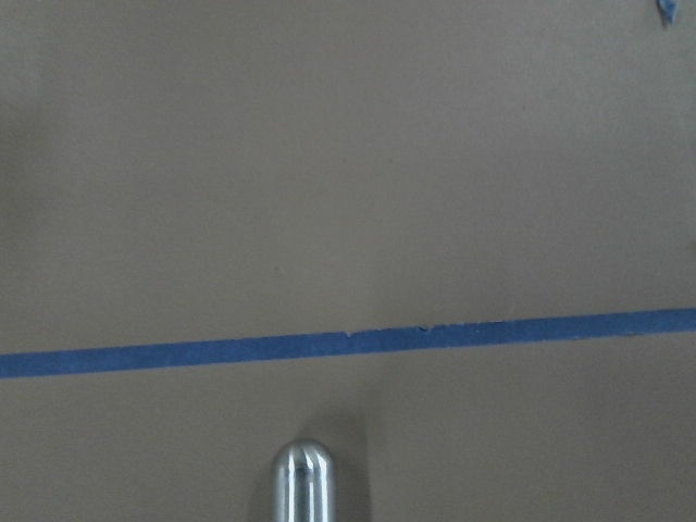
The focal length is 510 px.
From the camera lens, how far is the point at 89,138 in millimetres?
231

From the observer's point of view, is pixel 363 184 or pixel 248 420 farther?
pixel 363 184

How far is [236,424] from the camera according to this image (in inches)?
8.03

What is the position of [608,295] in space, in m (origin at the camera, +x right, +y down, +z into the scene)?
(0.112, 0.013, 0.218)

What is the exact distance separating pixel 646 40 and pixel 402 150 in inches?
5.33

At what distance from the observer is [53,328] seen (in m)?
0.212

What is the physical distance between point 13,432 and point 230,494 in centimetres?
9.1

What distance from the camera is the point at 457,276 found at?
0.718 ft

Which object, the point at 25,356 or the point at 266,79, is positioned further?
the point at 266,79

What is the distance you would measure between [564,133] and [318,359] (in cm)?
15.3

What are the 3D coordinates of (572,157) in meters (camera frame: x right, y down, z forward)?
(0.103, -0.049, 0.232)

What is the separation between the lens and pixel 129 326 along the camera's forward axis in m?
0.212

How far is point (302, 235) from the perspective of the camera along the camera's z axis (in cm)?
22.2

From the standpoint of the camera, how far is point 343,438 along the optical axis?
203 mm

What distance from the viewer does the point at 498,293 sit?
21.7cm

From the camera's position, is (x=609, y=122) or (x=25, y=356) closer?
(x=25, y=356)

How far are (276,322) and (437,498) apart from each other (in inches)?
3.74

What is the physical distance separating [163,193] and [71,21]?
0.103 meters

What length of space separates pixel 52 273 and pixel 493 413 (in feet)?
0.639

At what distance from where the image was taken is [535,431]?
0.671 feet

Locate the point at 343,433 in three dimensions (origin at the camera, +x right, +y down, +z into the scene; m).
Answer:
(-0.002, 0.068, 0.204)
